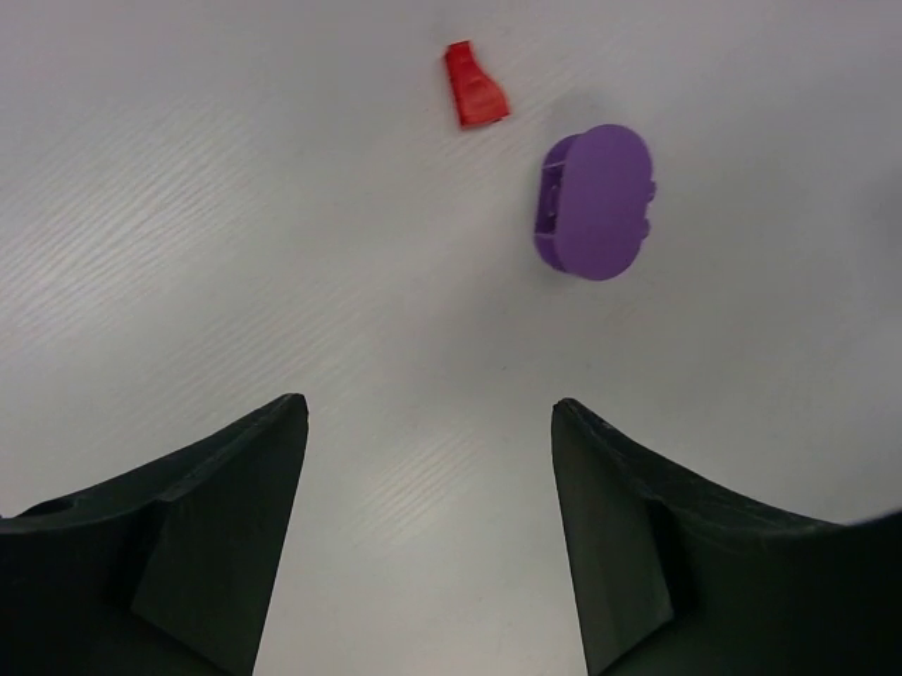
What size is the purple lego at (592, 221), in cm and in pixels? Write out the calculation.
Real size ≈ 6.1 cm
Endpoints: (585, 278), (605, 126)
Apparent size = √((605 - 585)² + (278 - 126)²) = 153 px
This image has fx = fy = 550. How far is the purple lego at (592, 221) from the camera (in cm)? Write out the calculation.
Distance = focal length · real size / apparent size = 550 · 6.1 / 153 = 21.9 cm
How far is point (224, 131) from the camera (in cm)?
22.7
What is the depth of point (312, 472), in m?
0.267
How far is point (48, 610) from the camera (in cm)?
5.8
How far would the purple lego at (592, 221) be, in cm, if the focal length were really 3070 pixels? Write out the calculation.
Distance = focal length · real size / apparent size = 3070 · 6.1 / 153 = 122.4 cm
